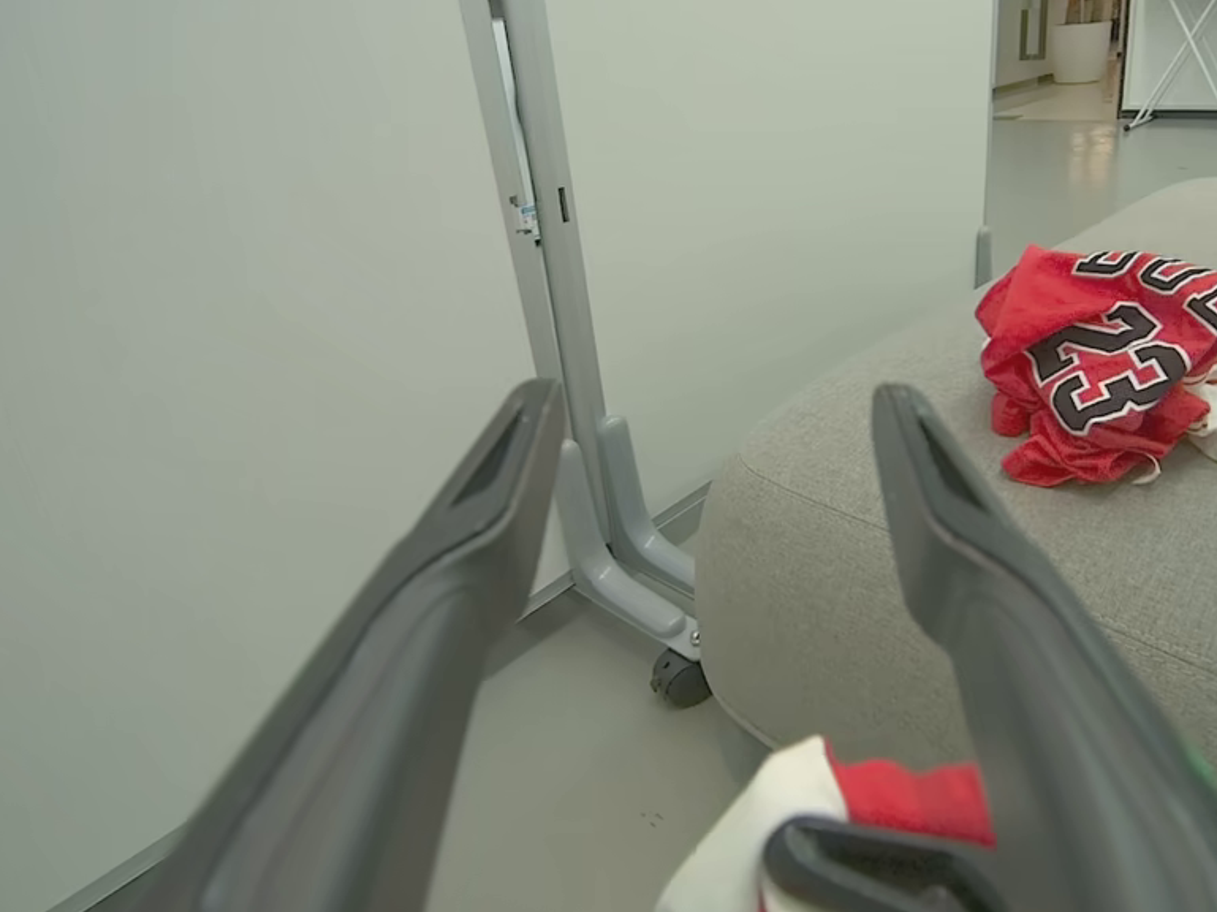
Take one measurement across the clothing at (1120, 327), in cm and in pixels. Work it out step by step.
Actual size: about 13.0 cm
Opposite edges: (1112, 251), (1135, 467)
Size in pixels = sqrt((1135 - 1112)^2 + (467 - 251)^2) = 217 px
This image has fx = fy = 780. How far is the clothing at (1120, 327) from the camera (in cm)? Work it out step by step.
Distance = focal length * actual size / size in pixels = 780 * 13.0 / 217 = 46.7 cm
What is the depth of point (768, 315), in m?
1.047
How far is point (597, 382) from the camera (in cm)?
85.2
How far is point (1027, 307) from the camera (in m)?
0.483
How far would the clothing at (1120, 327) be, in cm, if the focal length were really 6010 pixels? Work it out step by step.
Distance = focal length * actual size / size in pixels = 6010 * 13.0 / 217 = 360.0 cm
